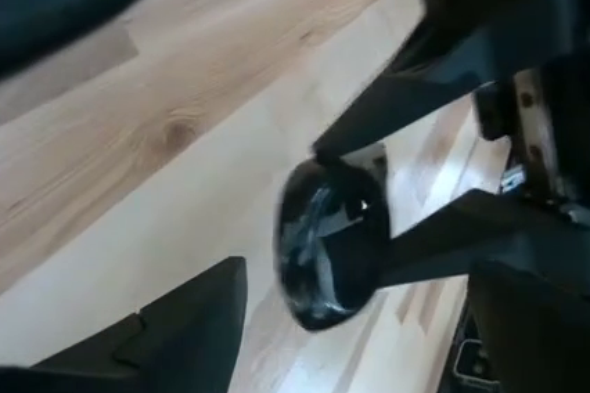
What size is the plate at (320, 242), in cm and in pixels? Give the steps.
True span ≈ 4.7 cm
Edges: (327, 158), (338, 322)
Span in pixels = √((338 − 327)² + (322 − 158)²) = 164 px
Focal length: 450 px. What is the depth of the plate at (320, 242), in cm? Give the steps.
Distance = focal length × true span / span in pixels = 450 × 4.7 / 164 = 12.9 cm
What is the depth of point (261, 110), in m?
0.249
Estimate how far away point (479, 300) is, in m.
0.101
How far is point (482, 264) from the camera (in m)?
0.101
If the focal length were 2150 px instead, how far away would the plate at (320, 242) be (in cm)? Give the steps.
Distance = focal length × true span / span in pixels = 2150 × 4.7 / 164 = 61.6 cm
